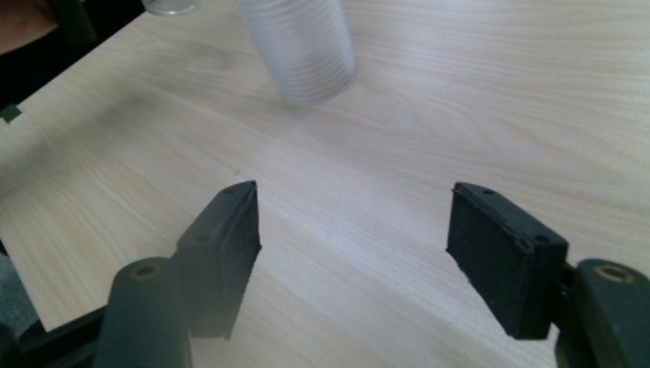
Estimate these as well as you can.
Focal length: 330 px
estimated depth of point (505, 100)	8.2 inches
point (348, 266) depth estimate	6.9 inches
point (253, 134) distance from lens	10.3 inches
